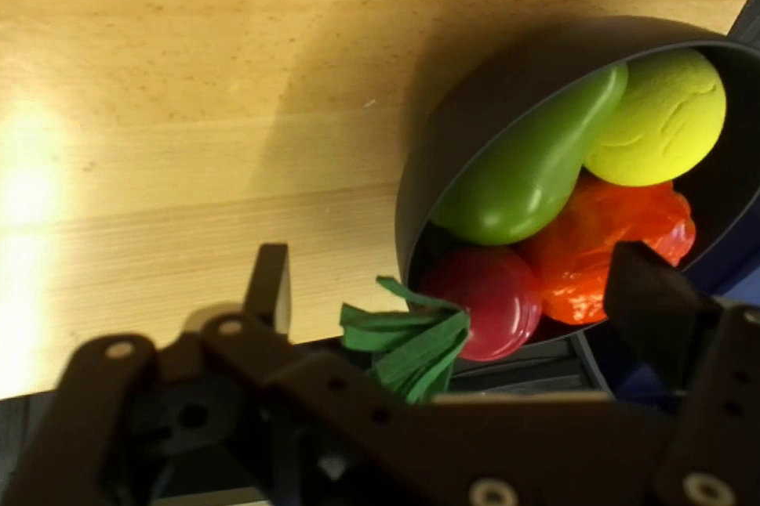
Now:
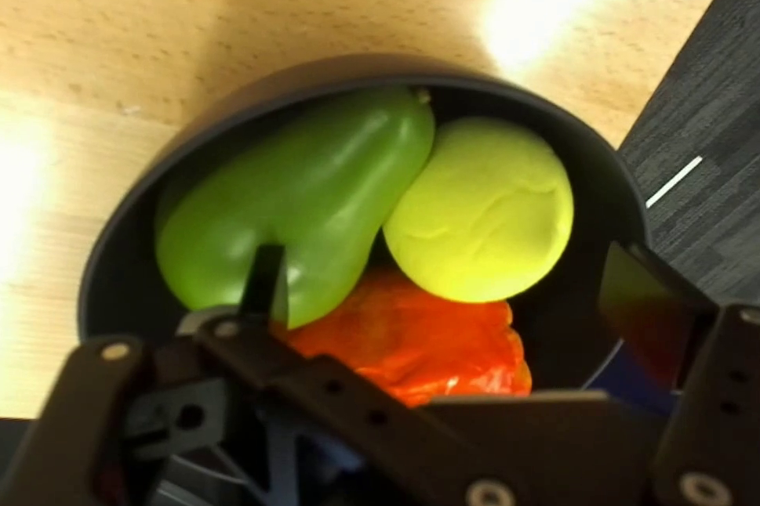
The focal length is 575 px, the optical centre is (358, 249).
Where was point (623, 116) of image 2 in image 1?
[736, 2]
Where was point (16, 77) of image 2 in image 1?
[294, 104]
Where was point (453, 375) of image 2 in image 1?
[648, 237]
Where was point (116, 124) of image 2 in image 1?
[360, 117]
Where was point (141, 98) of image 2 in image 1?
[377, 93]
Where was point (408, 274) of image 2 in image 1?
[599, 174]
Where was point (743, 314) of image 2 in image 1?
on the gripper
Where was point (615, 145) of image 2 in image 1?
[728, 26]
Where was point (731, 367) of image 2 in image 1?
on the gripper
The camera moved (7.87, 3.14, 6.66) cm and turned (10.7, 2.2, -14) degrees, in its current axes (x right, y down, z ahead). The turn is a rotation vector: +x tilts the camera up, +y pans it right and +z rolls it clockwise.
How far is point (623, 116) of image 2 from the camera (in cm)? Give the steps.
Same point in image 1: (736, 2)
Lens distortion: small
Without the rotation = (736, 2) rotated by (-10.7, -2.2, 14) degrees = (722, 212)
Disparity in x = 722 - 623 = 99 px
Pixels from centre = 722 - 358 = 364 px
Depth = (focal length * move right - pixels from centre * move ahead) / disparity = (575 * 7.87 - 364 * 6.66) / 99 = (4525.25 - 2424.24) / 99 = 2101.01 / 99 = 21.2 cm
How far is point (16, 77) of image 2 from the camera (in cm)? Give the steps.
Same point in image 1: (294, 104)
Lens distortion: small
Without the rotation = (294, 104) rotated by (-10.7, -2.2, 14) degrees = (297, 200)
Disparity in x = 297 - 16 = 281 px
Pixels from centre = 297 - 358 = -61 px
Depth = (focal length * move right - pixels from centre * move ahead) / disparity = (575 * 7.87 - (-61) * 6.66) / 281 = (4525.25 - (-406.26)) / 281 = 4931.51 / 281 = 17.5 cm
